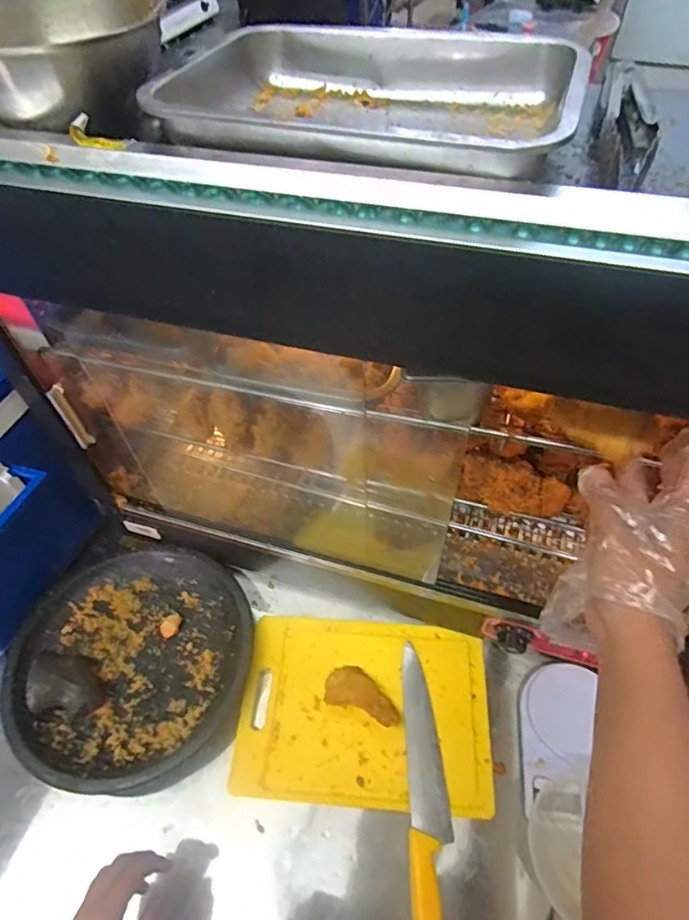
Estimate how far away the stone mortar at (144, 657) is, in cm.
77.5
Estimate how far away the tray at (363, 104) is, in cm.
43.0
